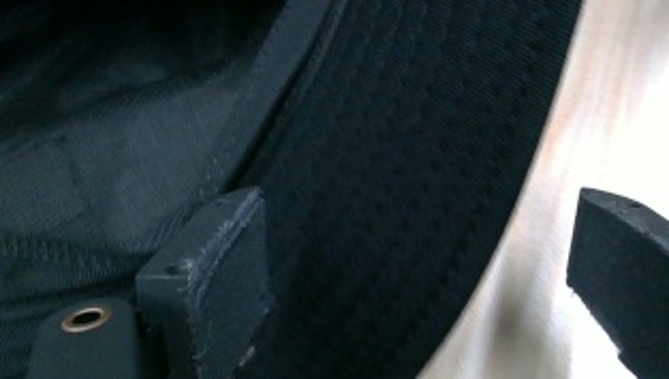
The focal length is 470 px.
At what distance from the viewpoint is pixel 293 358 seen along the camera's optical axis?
10.2 cm

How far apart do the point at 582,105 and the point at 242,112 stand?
0.115 meters

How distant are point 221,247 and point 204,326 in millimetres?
13

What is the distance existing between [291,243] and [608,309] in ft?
0.276

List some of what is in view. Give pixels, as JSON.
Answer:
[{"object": "brim", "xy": [407, 178]}]

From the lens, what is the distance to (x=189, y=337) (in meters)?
0.070

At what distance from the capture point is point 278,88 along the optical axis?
168 mm

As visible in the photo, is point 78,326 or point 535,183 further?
point 535,183

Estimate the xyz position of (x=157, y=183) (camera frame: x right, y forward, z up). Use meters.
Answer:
(-0.058, 0.160, 0.002)

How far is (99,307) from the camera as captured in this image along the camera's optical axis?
0.231ft

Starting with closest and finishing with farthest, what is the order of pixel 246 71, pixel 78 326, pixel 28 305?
1. pixel 78 326
2. pixel 28 305
3. pixel 246 71

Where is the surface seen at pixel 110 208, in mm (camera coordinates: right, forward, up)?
(-73, 158, -6)

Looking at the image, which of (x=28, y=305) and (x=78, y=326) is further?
(x=28, y=305)

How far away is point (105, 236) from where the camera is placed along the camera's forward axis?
15.3 cm

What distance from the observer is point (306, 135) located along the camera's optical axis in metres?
0.159

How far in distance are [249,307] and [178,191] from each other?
7.8 centimetres

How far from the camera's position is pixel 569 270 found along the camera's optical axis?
9.3cm

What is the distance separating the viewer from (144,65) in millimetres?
192
